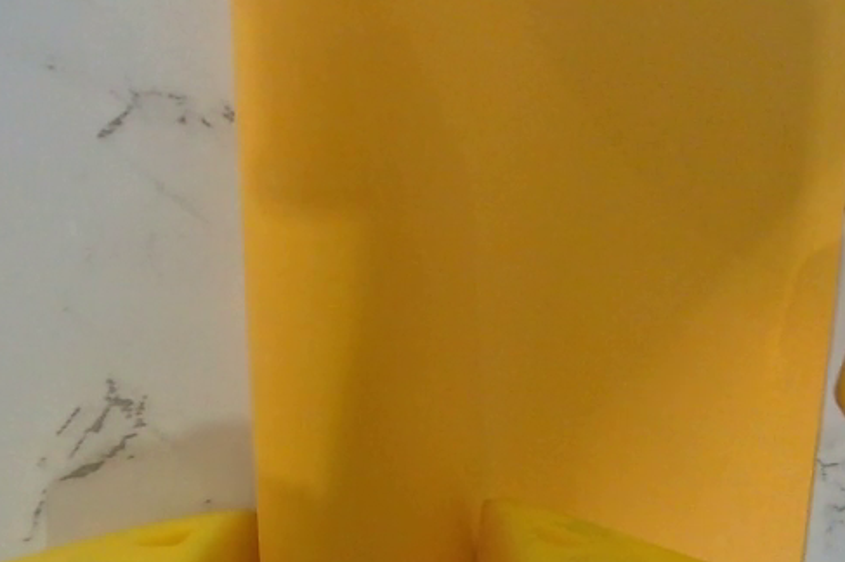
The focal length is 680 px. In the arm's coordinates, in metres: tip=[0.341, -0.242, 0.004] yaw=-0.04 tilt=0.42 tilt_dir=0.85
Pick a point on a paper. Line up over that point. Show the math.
Paper: at (545, 254)
Where the gripper would land: (360, 533)
Error right in the image ≈ 0.023 m
Error up in the image ≈ 0.039 m
Image right, in the arm's axes = (cos(yaw), sin(yaw)) = (cos(-0.04), sin(-0.04)) = (0.999, -0.040)
Image up, in the arm's axes = (-sin(yaw), cos(yaw)) = (0.040, 0.999)
Move = error right × image right + error up × image up = 0.023 × (0.999, -0.040) + 0.039 × (0.040, 0.999) = (0.025, 0.038) m
New position = tip + move = (0.341, -0.242) + (0.025, 0.038) = (0.366, -0.204) m
Distance to move = √(0.025² + 0.038²) = 0.045 m
Lined up to begin with (within 0.02 m)? 0.045 ≥ 0.02, so no
